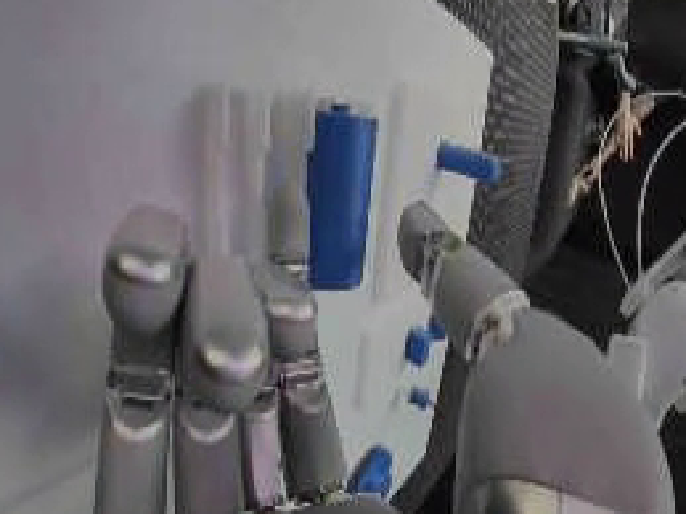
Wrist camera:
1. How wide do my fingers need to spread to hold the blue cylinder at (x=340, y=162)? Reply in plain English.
Best guess: 2.5 cm.
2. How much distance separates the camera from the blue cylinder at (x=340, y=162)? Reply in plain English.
Maybe 13.4 cm.
